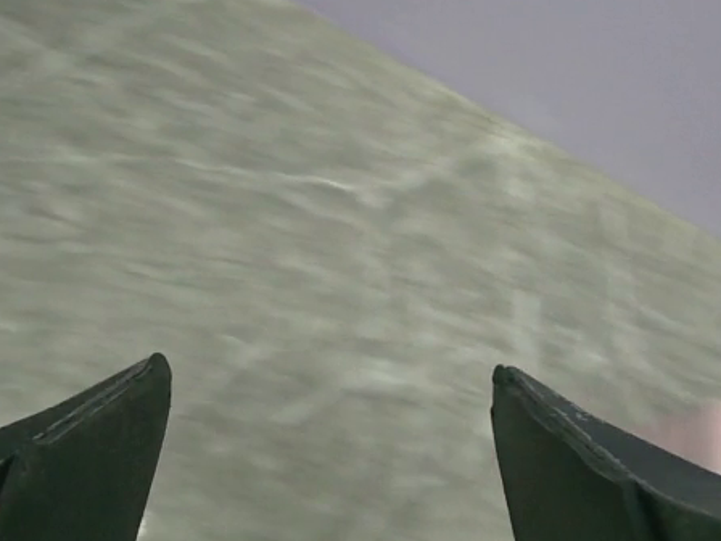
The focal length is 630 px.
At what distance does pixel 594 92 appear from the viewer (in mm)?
534

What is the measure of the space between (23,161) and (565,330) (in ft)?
1.30

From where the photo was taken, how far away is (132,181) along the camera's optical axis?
40.2cm

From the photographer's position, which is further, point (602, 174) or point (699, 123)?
point (602, 174)

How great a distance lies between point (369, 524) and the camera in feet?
1.18

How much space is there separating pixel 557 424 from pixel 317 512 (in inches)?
10.92

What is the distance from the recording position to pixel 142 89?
43.7 centimetres

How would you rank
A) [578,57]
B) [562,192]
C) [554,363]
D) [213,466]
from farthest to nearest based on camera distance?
[562,192]
[578,57]
[554,363]
[213,466]

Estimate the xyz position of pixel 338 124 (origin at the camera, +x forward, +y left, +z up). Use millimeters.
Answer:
(493, 17, 112)

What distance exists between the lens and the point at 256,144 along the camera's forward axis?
1.489 ft

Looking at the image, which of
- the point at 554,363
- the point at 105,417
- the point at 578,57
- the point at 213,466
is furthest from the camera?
the point at 578,57

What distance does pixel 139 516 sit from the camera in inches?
5.09

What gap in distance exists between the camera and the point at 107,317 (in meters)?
0.36

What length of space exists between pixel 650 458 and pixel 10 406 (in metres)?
0.32

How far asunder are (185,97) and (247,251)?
0.13m

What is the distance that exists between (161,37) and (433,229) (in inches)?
9.61

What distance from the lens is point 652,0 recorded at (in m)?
0.46

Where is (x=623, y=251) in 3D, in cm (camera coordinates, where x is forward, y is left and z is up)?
(55.9, -23.3, 1.6)

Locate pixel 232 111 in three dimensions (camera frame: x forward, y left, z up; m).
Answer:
(0.458, 0.092, 0.114)

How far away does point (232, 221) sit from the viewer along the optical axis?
0.42 metres

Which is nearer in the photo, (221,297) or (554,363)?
(221,297)

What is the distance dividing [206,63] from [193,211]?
129 mm
